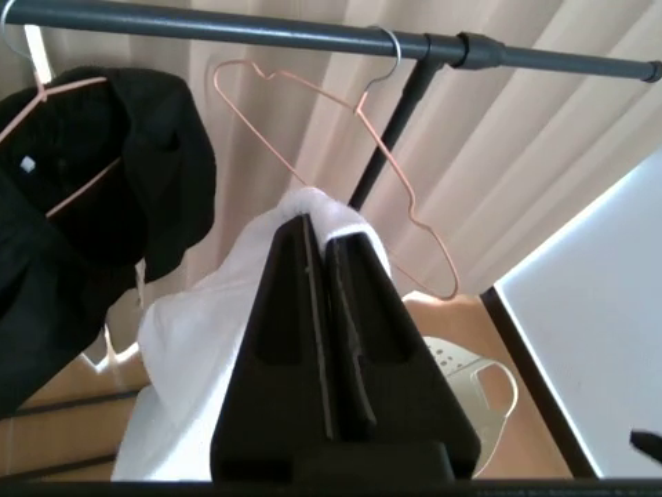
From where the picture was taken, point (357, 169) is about 1.00 metres away.
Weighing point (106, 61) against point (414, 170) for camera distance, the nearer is point (106, 61).
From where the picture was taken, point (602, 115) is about 1.07 metres away.
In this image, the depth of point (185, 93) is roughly 0.59 metres.
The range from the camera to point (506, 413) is 1.22 metres.
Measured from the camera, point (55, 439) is 1.16 metres away.
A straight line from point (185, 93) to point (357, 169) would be 0.48 metres long.
